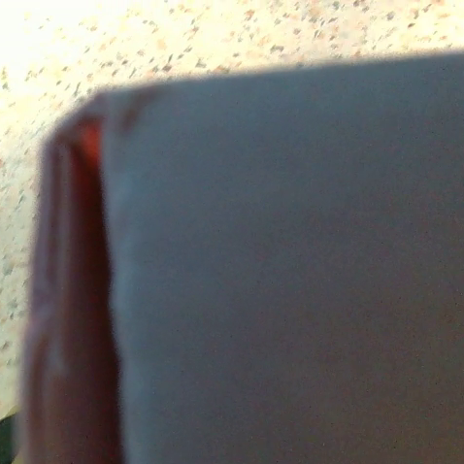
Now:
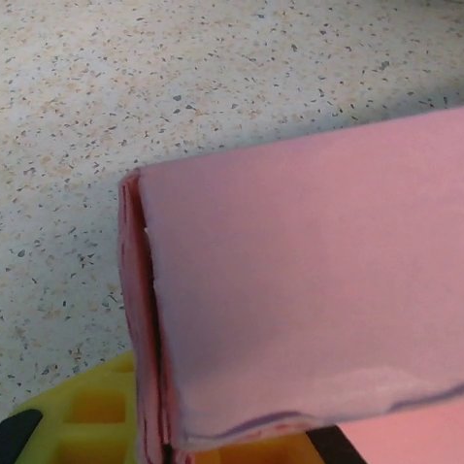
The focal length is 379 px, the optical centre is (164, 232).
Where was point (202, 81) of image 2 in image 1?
out of view
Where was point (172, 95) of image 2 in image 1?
out of view
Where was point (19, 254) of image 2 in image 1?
out of view
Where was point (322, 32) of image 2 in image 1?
out of view
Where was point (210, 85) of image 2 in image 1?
out of view
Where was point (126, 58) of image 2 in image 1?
out of view
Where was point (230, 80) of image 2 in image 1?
out of view
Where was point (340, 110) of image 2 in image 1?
out of view
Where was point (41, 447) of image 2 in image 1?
on the gripper
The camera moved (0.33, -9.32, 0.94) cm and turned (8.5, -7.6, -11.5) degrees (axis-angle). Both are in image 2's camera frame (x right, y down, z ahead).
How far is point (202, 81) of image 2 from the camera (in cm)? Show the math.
Match in image 1: out of view, so can't triangulate
Estimated depth ≈ 20.0 cm
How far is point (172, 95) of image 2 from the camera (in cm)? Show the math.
Match in image 1: out of view, so can't triangulate
Estimated depth ≈ 19.8 cm
